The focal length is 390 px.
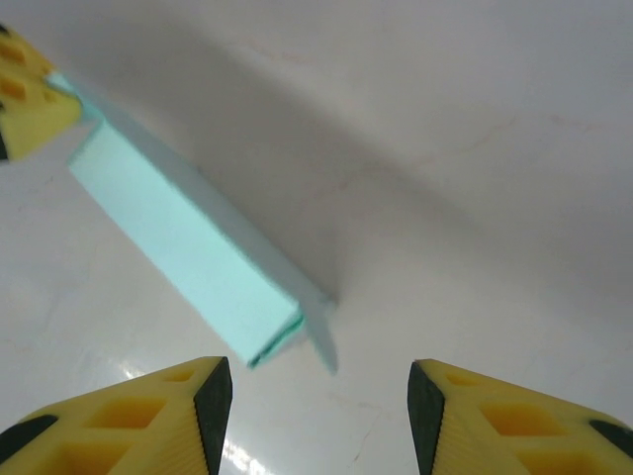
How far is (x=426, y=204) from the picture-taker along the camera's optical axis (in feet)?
0.925

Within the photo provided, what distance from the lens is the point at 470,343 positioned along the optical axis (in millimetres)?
263

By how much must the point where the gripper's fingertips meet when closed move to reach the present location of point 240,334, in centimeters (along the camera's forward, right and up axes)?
(8.4, -3.5, -1.1)

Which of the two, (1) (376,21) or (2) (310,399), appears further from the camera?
(1) (376,21)

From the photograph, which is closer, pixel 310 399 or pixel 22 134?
pixel 22 134

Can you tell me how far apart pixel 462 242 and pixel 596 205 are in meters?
0.096

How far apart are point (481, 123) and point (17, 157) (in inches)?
11.36

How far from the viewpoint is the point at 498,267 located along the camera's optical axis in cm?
26.9

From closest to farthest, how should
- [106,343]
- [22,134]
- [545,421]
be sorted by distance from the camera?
[545,421] < [22,134] < [106,343]

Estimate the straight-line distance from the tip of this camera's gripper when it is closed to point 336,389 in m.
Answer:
0.188

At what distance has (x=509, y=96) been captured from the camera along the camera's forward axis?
0.946 feet

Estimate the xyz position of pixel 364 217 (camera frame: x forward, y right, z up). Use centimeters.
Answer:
(28.6, 3.7, 1.5)

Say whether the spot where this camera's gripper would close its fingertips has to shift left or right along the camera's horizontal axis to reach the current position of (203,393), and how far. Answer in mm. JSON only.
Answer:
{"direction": "left", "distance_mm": 23}

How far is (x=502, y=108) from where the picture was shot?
28.7 cm

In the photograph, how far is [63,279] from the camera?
30.6 centimetres

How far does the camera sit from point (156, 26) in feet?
1.101

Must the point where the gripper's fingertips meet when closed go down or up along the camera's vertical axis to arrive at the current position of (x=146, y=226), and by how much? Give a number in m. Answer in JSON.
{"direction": "up", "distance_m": 0.039}

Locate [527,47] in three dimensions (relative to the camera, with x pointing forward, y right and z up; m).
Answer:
(0.293, 0.162, 0.144)

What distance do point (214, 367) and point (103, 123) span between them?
0.573 feet

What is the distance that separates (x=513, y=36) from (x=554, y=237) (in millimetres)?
158

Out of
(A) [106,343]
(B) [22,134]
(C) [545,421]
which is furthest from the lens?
(A) [106,343]

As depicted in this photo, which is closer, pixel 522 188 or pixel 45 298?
pixel 522 188

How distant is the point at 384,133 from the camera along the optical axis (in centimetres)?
29.5

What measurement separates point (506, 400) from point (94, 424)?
0.072 metres

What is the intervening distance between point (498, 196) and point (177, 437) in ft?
0.890

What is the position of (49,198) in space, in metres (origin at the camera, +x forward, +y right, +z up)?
(0.319, -0.219, 0.032)

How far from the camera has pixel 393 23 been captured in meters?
0.310
